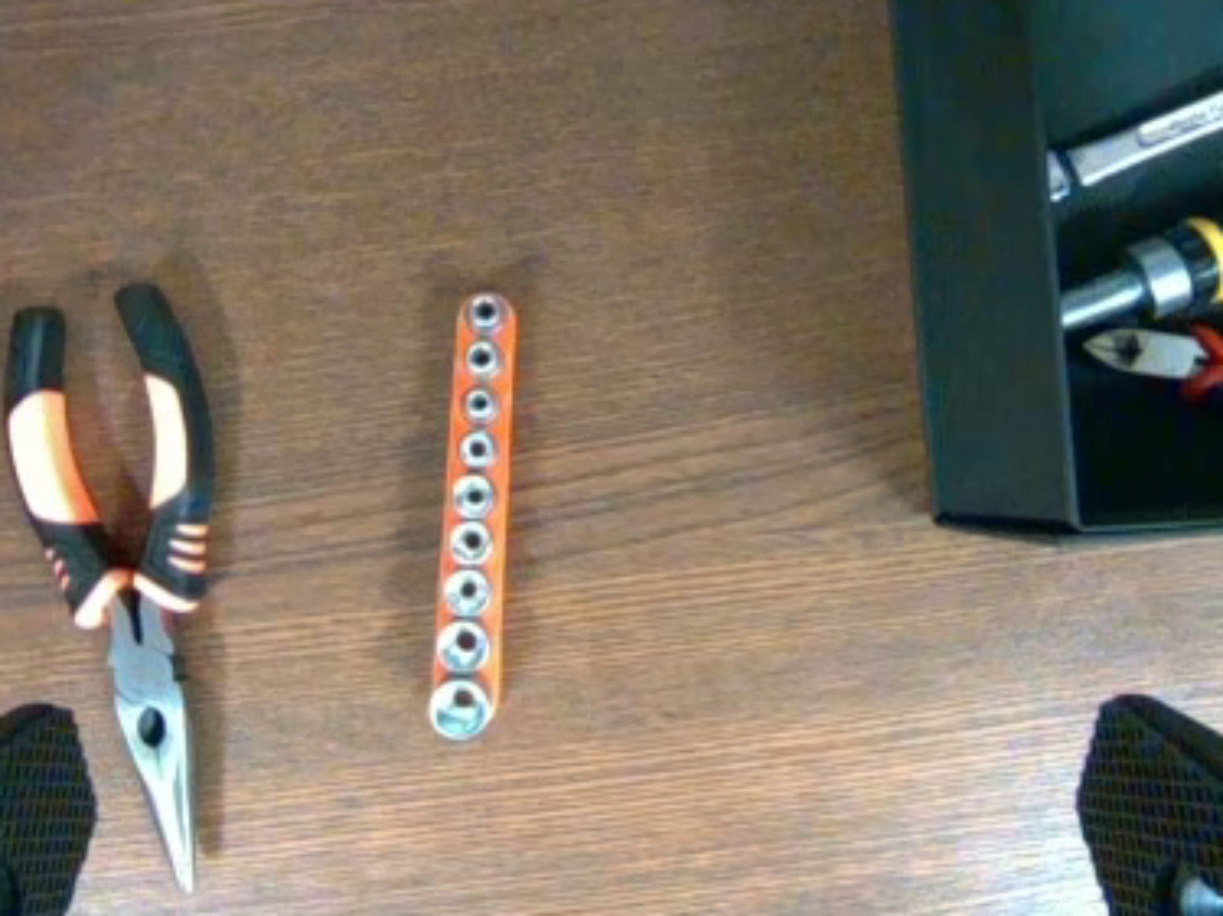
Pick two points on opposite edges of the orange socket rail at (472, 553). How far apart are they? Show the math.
True size ≈ 12.0 cm
Edge pixels: (464, 739), (484, 296)
Size in the image = √((484 - 464)² + (739 - 296)²) = 443 px
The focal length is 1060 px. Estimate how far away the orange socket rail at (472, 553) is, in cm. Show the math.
Depth = focal length × true size / size in the image = 1060 × 12.0 / 443 = 28.7 cm
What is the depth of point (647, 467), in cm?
30.6
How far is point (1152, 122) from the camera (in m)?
0.308
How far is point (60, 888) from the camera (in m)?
0.091
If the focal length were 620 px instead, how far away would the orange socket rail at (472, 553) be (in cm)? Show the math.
Depth = focal length × true size / size in the image = 620 × 12.0 / 443 = 16.8 cm
